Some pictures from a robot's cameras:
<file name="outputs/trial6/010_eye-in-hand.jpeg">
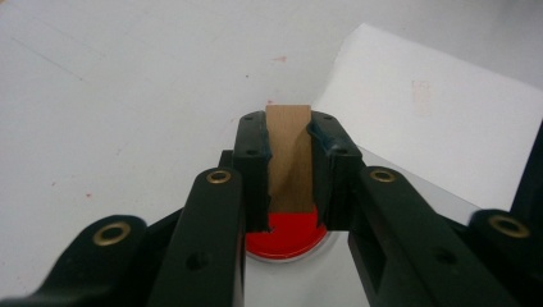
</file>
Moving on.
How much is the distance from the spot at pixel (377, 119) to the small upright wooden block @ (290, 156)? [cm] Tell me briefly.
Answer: approx 13.7 centimeters
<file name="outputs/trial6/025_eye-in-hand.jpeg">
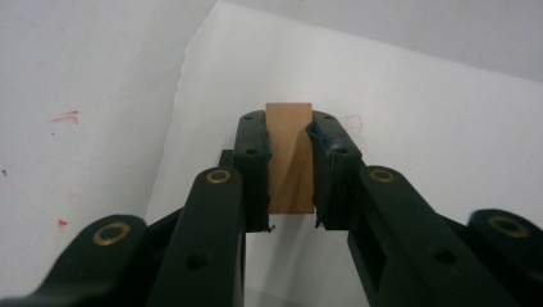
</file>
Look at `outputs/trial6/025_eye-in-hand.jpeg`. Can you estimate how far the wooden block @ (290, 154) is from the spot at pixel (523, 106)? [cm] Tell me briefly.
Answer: 9.8 centimeters or so.
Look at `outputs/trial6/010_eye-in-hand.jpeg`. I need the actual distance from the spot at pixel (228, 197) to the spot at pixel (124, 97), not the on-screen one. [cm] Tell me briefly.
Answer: approx 21.2 centimeters
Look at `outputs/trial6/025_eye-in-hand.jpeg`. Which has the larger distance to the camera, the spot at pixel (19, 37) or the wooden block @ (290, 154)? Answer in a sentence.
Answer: I'd go with the spot at pixel (19, 37).
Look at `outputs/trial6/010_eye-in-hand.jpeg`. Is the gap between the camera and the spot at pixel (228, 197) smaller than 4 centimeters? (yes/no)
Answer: no
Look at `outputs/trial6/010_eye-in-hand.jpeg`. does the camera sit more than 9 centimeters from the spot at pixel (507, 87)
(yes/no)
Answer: yes
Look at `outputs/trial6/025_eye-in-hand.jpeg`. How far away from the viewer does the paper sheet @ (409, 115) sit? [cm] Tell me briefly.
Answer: Roughly 11.2 centimeters from the viewpoint.
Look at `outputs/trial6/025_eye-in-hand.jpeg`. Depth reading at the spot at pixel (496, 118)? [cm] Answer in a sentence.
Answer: The camera is 11.1 centimeters from the spot at pixel (496, 118).
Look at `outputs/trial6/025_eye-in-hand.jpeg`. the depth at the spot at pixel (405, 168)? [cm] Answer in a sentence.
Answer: I'd say 11.0 centimeters.
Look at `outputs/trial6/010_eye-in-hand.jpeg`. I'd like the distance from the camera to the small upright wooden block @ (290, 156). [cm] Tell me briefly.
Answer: Estimated at 10.0 centimeters.
